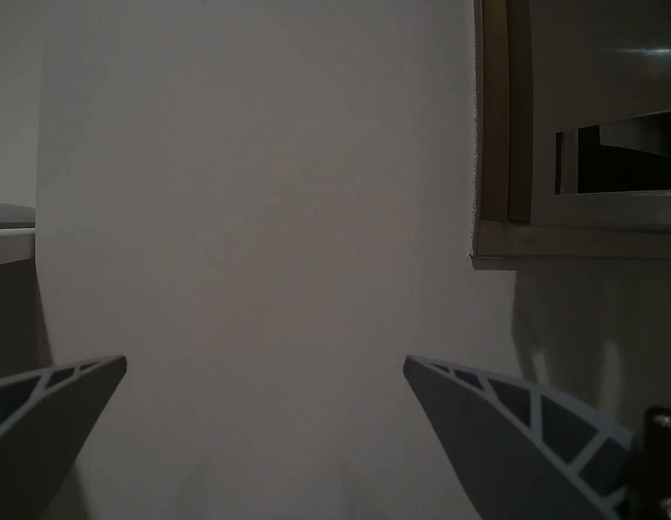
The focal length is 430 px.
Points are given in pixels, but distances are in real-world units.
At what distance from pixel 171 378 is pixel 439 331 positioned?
0.180 metres

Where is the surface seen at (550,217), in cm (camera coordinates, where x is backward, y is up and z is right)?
(-25.8, 2.5, 12.9)

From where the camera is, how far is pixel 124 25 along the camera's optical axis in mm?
225

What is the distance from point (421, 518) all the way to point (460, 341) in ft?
0.446

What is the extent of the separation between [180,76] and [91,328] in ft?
0.537

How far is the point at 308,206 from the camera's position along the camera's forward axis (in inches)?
10.48

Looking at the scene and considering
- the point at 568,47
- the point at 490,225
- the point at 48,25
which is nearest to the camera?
the point at 48,25

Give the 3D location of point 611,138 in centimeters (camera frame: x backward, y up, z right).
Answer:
(-27.6, 7.9, 18.4)

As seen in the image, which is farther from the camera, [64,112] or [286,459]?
[286,459]

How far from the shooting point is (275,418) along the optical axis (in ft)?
0.890

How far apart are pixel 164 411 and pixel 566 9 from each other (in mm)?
352

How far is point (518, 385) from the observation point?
90 millimetres

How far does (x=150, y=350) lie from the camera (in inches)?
9.66

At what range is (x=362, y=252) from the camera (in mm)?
278

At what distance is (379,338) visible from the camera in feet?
0.941

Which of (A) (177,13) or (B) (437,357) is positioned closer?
(A) (177,13)

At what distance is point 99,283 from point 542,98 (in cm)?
29.0

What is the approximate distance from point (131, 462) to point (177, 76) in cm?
24.5

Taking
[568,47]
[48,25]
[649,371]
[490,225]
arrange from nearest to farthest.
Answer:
[48,25], [568,47], [490,225], [649,371]

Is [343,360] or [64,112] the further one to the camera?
[343,360]

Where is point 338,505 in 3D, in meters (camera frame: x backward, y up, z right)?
(-0.289, -0.171, 0.006)

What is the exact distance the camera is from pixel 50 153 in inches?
8.63

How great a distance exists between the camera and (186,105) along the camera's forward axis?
0.787ft
